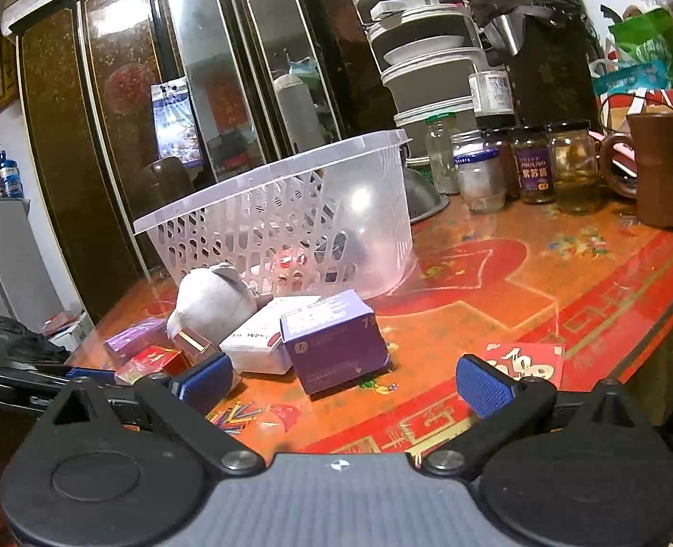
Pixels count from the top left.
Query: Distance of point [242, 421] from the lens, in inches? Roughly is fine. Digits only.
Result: 8
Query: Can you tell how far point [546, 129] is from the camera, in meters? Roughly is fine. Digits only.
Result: 0.32
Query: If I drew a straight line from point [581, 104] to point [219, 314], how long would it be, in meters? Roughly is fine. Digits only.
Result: 0.59
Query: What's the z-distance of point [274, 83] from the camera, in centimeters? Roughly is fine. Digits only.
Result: 123
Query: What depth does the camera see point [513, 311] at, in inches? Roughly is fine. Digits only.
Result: 8
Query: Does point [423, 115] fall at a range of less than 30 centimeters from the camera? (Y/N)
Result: N
